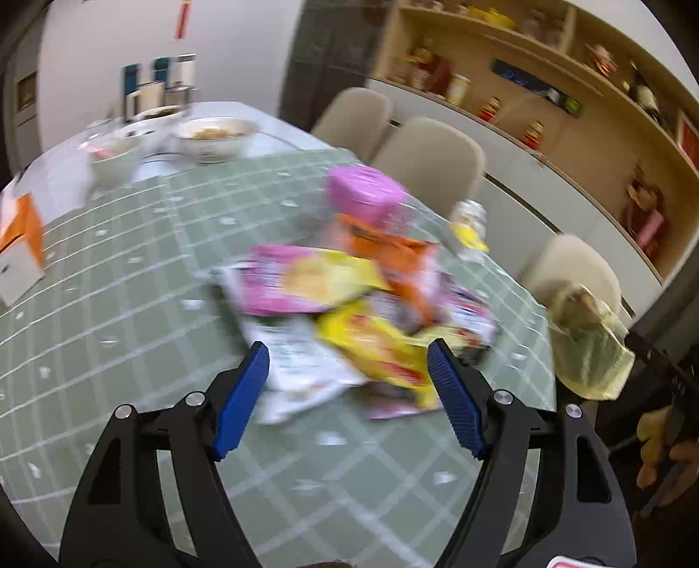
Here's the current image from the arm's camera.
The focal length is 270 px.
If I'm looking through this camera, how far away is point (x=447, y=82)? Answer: ~106.8 cm
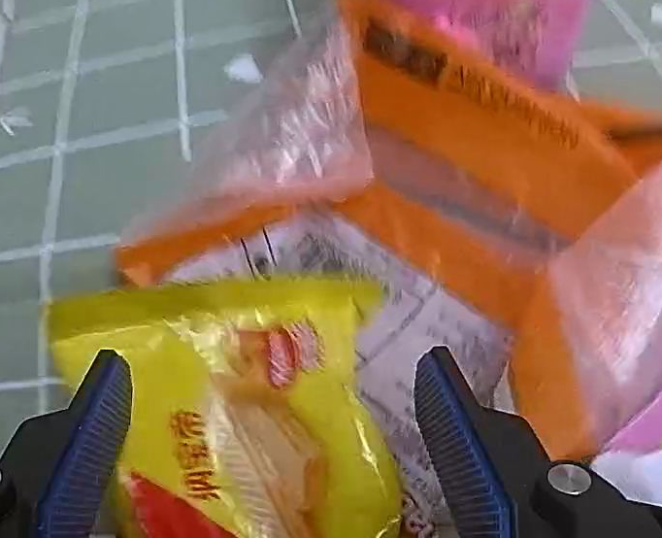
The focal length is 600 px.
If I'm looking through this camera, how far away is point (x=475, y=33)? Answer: ~17.6 cm
